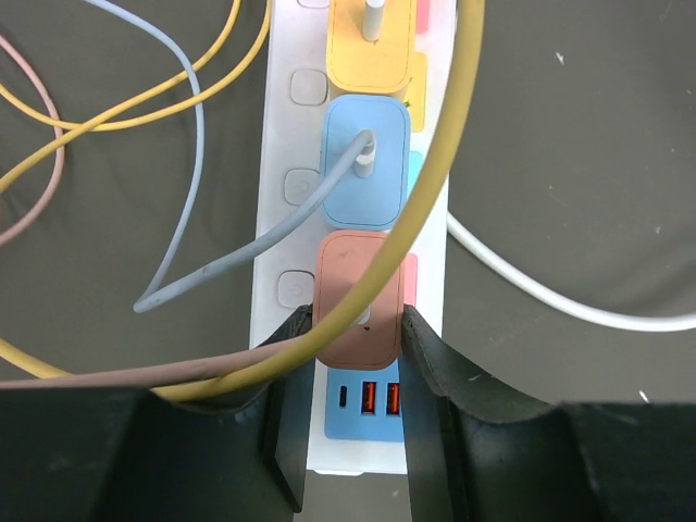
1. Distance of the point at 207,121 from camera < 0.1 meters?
No
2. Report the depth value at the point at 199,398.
0.073 meters
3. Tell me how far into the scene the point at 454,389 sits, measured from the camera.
0.078 meters
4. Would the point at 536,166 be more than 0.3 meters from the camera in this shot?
No
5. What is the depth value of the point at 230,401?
0.070 meters
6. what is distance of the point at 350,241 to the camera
0.130 meters
